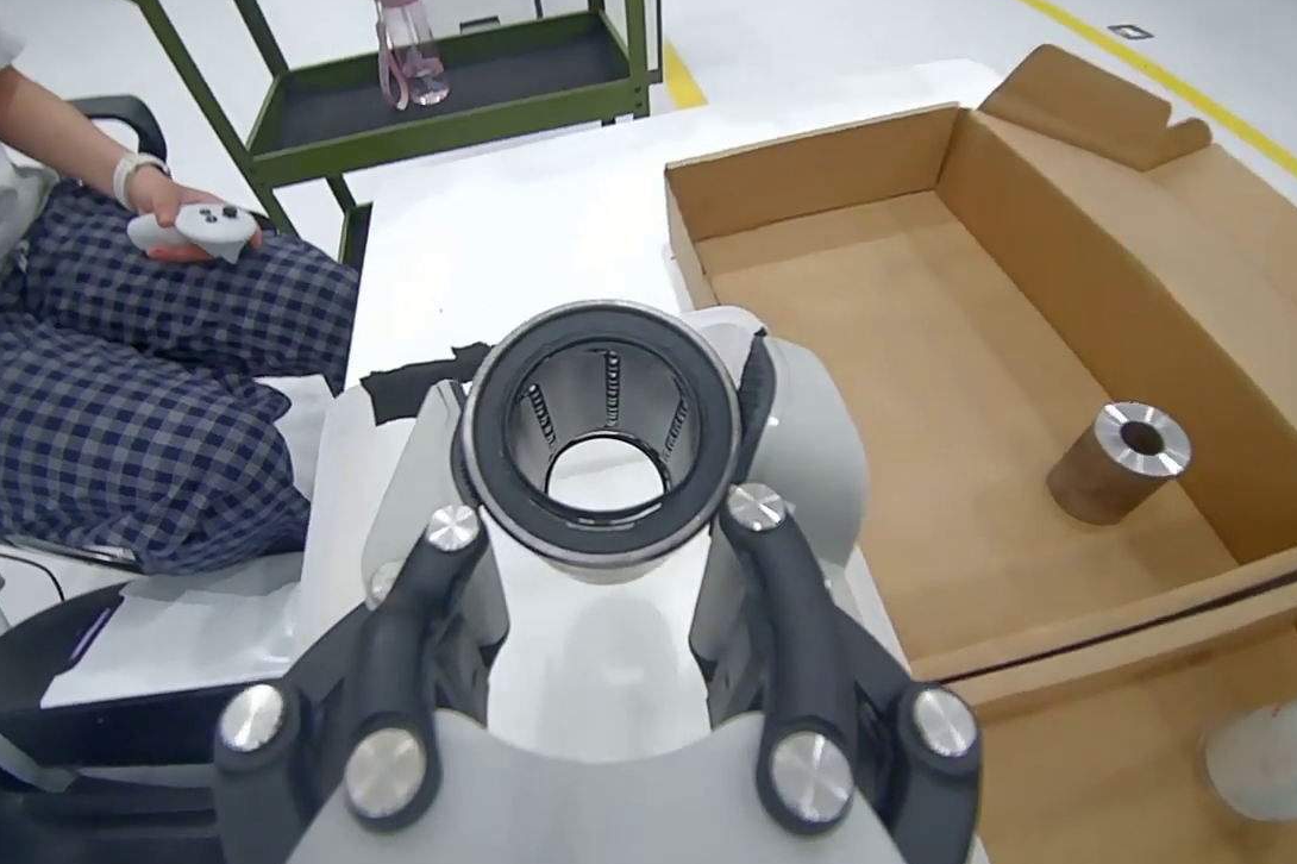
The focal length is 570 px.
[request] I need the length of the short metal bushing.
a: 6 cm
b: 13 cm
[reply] a
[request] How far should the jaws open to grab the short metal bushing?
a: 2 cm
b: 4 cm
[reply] b
